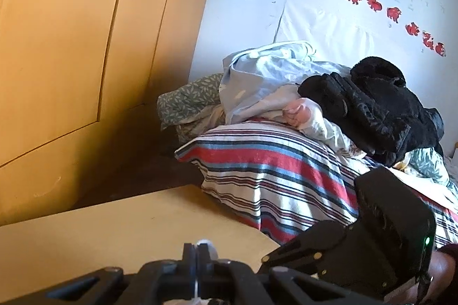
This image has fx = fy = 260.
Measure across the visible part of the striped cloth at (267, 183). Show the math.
Actual span ~ 23.2 cm
Edges: (251, 225), (289, 128)
Apparent span = sqrt((289 - 251)**2 + (225 - 128)**2) = 104 px
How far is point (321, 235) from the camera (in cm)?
21.4
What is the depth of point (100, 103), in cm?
76.2
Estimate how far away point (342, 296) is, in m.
0.068
